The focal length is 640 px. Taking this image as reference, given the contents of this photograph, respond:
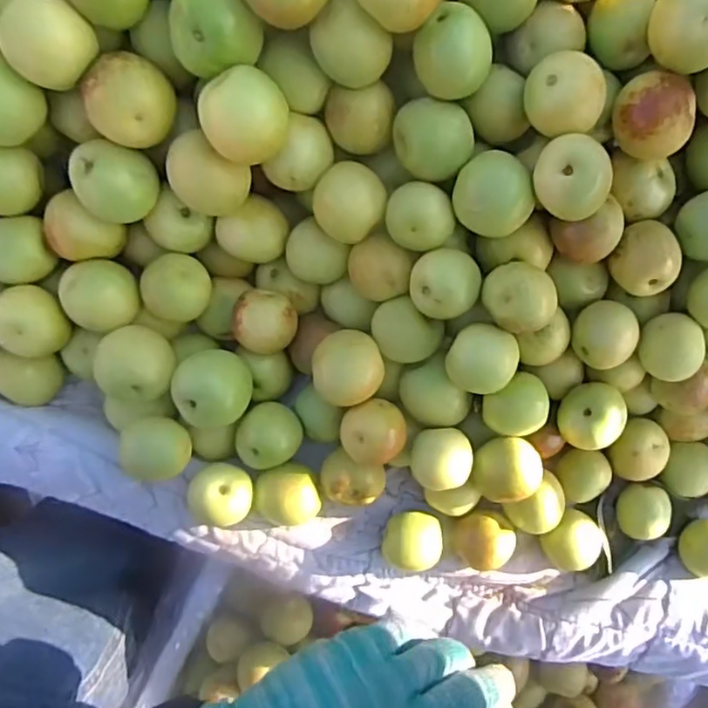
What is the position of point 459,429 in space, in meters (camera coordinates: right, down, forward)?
(0.060, 0.043, 0.348)

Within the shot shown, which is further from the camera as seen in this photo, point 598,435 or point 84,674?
point 84,674

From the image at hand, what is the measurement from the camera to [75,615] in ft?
1.440

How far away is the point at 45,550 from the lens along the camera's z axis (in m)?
0.458

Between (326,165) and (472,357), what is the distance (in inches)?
4.63

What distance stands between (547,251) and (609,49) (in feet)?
0.316

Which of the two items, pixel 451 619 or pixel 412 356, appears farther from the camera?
pixel 451 619

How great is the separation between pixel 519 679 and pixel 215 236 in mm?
409

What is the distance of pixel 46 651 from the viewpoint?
0.387 meters

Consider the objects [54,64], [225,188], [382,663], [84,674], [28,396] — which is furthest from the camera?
[84,674]

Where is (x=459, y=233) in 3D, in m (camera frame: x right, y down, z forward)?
(0.057, -0.062, 0.335)

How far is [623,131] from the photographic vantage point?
0.291 metres

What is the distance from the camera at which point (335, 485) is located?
0.352 metres

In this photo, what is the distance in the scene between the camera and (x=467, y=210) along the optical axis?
0.305m

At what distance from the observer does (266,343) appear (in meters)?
0.344

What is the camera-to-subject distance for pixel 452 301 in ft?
1.021

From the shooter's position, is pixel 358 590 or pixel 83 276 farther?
pixel 358 590

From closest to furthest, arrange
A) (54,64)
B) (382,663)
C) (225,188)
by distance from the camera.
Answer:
(382,663), (54,64), (225,188)

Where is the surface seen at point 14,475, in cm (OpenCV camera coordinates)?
(-18.1, 6.8, 36.6)

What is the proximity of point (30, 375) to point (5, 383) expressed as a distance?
0.50 inches

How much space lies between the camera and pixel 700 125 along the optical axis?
0.310 meters

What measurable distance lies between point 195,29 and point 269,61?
0.036m

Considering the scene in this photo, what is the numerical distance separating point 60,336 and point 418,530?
21.7 cm
